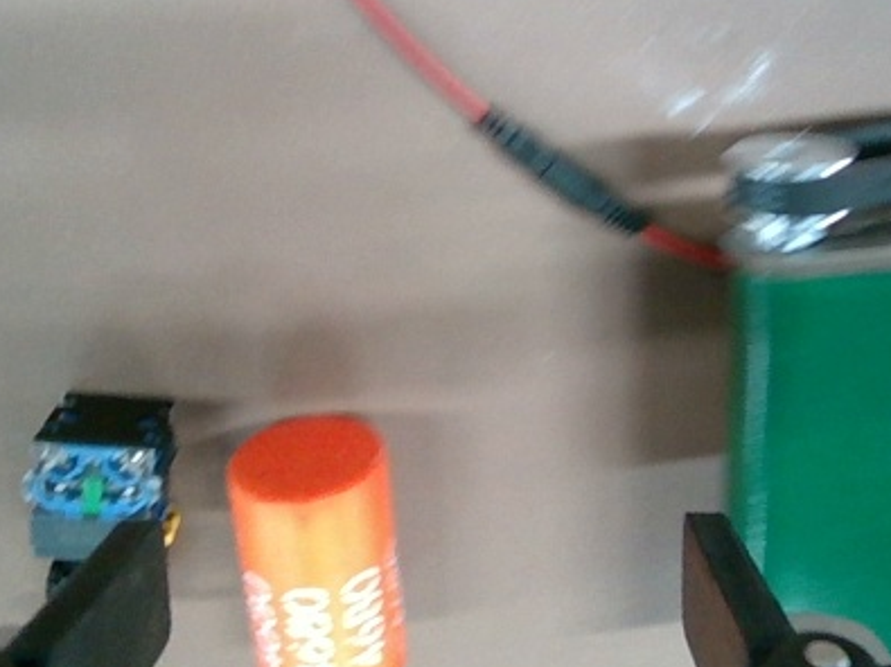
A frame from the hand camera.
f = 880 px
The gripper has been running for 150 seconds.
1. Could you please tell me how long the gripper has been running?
The gripper has been running for 150 seconds.
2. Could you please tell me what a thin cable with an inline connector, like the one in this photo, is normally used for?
A cable like that is normally used to carry electrical power or signals.
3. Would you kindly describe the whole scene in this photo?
A wrist or hand-held gripper is looking at a pale brownish surface with several objects on it. There is an orange cylinder with white lettering, a small blue and black component, and a large green object with a shiny metallic part at the right. A thin red cable with a black connector runs across the upper part of the view.
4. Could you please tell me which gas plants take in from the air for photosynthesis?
Carbon dioxide.
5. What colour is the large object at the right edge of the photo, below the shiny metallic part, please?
It is green.
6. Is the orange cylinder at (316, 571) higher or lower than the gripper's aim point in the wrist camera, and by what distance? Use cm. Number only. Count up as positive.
-4.9
